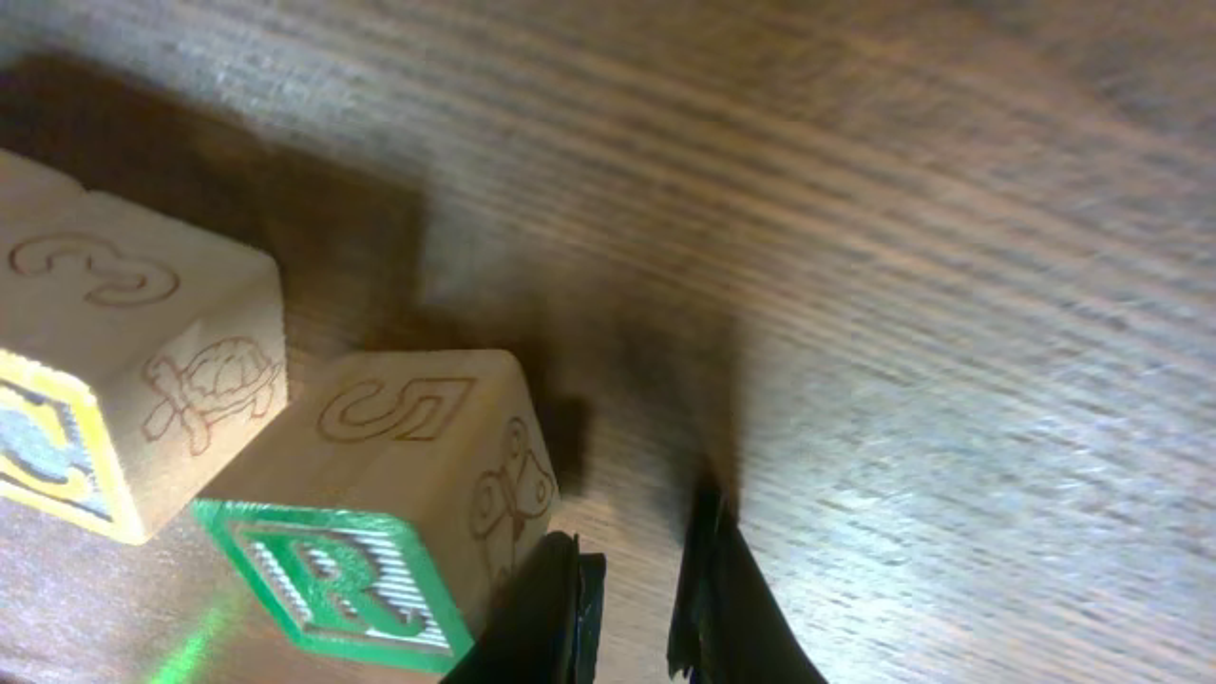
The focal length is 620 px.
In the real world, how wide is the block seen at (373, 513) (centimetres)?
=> approximately 4.5 centimetres
